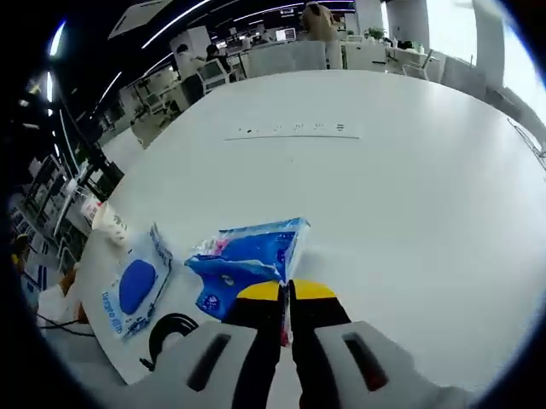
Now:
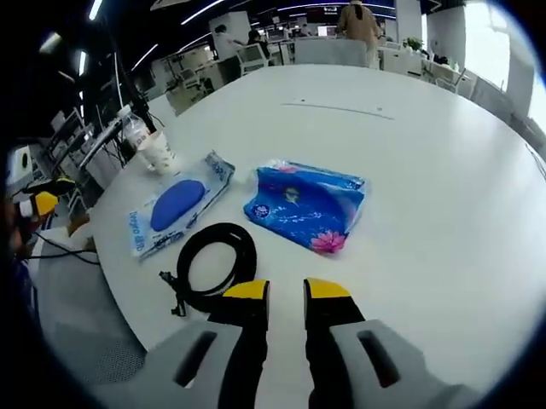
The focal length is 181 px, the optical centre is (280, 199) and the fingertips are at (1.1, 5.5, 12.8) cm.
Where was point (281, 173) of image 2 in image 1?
[209, 261]
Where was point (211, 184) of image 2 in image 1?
[158, 267]
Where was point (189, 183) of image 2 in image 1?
[141, 264]
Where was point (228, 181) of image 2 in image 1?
[170, 267]
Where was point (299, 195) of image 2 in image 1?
[233, 279]
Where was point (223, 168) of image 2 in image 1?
[163, 252]
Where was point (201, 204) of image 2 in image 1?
[155, 290]
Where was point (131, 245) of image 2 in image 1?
[112, 328]
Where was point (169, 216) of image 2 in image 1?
[133, 301]
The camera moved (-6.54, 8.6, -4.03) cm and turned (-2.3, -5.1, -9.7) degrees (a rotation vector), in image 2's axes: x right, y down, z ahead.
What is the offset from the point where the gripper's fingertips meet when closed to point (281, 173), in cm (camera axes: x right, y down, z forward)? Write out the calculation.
Same point in image 1: (209, 261)
Lens distortion: too large to triangulate
Depth ≈ 21.7 cm
Right of the camera = (x - centre x) · depth / focal length = (281 - 280) · 21.7 / 181 = 0.1 cm
Down from the camera = (y - centre y) · depth / focal length = (173 - 199) · 21.7 / 181 = -3.1 cm
Offset = (right, down, depth) - fingertips = (0.1, -3.1, 21.7) - (1.1, 5.5, 12.8) = (-1.0, -8.6, 8.9) cm
Between the fingers? no
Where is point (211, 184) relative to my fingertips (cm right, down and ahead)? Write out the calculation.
Same point in image 1: (158, 267)
Lens distortion: too large to triangulate
Depth ≈ 26.3 cm
Right of the camera ≈ -10.7 cm
Down from the camera ≈ -2.3 cm
Offset = (right, down, depth) - fingertips = (-10.7, -2.3, 26.3) - (1.1, 5.5, 12.8) = (-11.8, -7.8, 13.5) cm
Between the fingers? no
